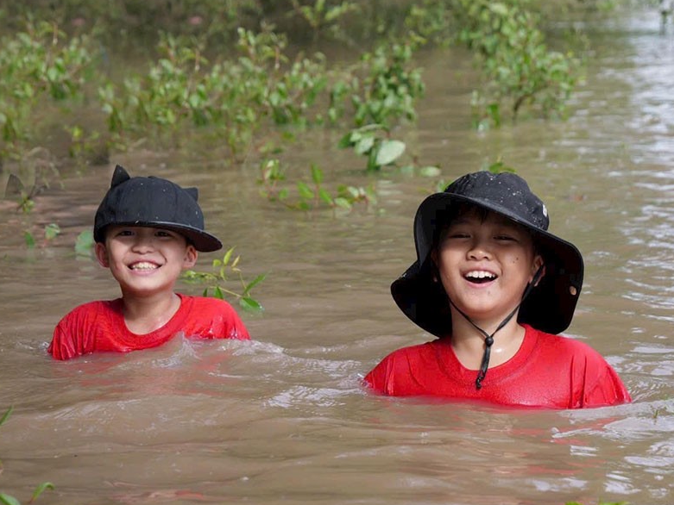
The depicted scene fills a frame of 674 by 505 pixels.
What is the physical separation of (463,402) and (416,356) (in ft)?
1.02

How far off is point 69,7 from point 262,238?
2027 centimetres

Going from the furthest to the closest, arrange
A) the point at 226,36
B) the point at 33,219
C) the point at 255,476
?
1. the point at 226,36
2. the point at 33,219
3. the point at 255,476

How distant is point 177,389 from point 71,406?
1.78 ft

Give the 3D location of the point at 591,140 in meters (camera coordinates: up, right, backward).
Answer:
(0.91, 2.08, -17.99)

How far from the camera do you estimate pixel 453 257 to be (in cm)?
694

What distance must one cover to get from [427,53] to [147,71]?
16.5ft

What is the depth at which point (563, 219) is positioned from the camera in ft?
42.7

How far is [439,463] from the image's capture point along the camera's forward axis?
20.4ft

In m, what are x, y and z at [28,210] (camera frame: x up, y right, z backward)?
(0.27, -1.96, -13.97)

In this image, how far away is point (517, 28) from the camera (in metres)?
22.3

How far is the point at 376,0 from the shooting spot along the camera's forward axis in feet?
108

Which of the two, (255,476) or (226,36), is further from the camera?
(226,36)

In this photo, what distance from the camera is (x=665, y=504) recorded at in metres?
5.65

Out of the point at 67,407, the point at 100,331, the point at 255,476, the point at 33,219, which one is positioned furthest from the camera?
the point at 33,219

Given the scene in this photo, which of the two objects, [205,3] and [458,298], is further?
[205,3]

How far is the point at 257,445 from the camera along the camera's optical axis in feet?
21.7

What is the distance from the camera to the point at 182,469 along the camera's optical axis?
6135 millimetres

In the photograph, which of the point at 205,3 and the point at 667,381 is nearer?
the point at 667,381

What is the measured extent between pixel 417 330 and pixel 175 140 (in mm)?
9426

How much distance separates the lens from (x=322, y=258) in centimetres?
1196

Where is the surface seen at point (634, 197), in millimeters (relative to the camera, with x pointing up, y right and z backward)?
(349, 1897, -14017)

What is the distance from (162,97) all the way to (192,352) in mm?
9609
